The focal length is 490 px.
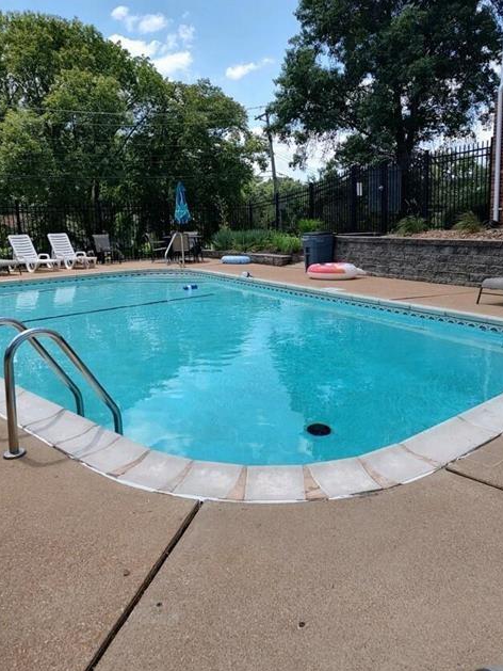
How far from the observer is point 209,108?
60.7 ft

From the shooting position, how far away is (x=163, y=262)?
15836mm

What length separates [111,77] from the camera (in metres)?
17.4

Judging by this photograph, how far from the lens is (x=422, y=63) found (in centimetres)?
1647

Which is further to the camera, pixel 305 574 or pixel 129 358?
pixel 129 358

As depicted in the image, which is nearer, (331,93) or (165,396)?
(165,396)

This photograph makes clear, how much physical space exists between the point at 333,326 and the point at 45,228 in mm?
14016

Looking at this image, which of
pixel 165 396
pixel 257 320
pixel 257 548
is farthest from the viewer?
pixel 257 320

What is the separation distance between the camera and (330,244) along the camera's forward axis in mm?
11873

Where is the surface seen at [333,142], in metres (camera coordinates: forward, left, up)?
(21.04, -3.58, 8.46)

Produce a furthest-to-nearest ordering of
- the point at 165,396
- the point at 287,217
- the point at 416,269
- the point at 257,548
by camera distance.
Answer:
the point at 287,217 → the point at 416,269 → the point at 165,396 → the point at 257,548

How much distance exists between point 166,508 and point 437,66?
2015 cm

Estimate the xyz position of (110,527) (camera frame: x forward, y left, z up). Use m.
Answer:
(2.11, 0.60, -0.81)

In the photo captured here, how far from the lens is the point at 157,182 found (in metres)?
18.9

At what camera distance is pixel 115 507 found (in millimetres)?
2264

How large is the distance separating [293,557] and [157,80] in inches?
791

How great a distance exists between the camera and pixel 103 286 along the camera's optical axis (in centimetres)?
1201

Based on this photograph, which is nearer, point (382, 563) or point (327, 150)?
point (382, 563)

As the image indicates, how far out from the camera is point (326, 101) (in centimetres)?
1940

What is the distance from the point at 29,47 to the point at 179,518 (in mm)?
21623

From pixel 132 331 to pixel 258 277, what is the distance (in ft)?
13.5

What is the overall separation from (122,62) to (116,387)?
61.0 feet

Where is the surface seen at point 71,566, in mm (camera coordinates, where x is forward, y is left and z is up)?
(1881, 671, -865)
